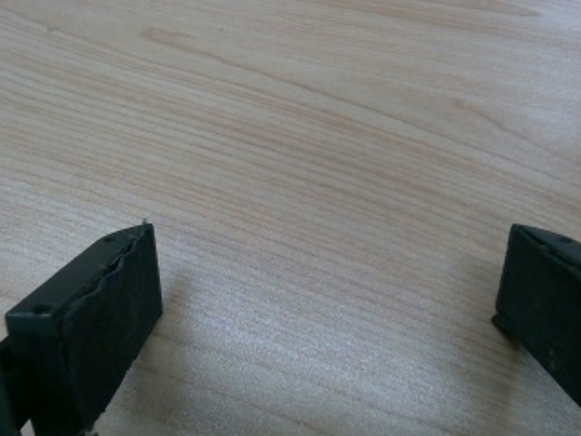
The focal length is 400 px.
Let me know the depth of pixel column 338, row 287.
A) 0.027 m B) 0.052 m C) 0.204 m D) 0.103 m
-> D
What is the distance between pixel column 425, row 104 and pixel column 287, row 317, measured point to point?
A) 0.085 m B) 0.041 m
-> A
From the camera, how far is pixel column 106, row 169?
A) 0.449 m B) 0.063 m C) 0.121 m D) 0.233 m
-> C
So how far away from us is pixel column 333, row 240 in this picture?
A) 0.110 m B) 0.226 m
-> A
